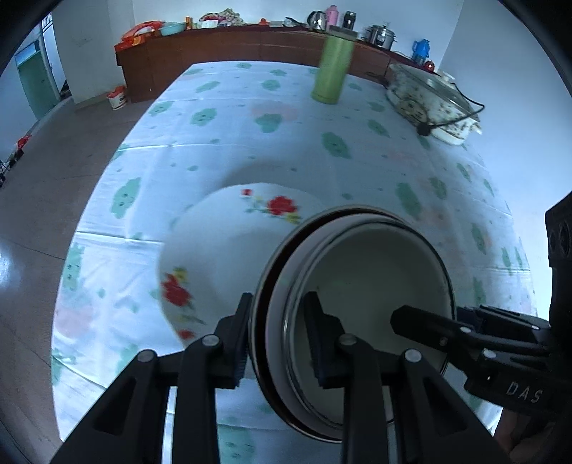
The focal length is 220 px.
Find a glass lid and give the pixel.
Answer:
(445,92)

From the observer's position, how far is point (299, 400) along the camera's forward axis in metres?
0.072

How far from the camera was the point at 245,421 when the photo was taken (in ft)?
0.497

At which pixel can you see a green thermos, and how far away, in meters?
(333, 64), 0.313 meters

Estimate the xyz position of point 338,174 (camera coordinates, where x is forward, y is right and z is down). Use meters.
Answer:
(0.292, 0.082, -0.099)

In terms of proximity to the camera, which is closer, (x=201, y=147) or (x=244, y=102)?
(x=201, y=147)

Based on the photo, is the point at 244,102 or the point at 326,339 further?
the point at 244,102

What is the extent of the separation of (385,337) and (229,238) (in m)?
0.165

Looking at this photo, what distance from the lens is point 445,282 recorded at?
0.337 feet

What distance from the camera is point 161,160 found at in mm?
276

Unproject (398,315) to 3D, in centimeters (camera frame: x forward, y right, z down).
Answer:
(11.4, 7.1, 4.3)

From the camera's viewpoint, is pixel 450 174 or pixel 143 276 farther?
pixel 450 174

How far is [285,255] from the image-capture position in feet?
0.306

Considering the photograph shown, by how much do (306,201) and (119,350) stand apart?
253mm

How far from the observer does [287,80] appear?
0.437 meters

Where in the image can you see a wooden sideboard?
(215, 54)

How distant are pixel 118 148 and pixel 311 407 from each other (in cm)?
44.5

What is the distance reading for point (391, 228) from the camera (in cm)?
10.4

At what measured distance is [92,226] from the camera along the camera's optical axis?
21.9 centimetres

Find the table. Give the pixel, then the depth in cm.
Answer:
[215, 143], 29.9 cm

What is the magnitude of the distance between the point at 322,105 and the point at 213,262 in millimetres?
395
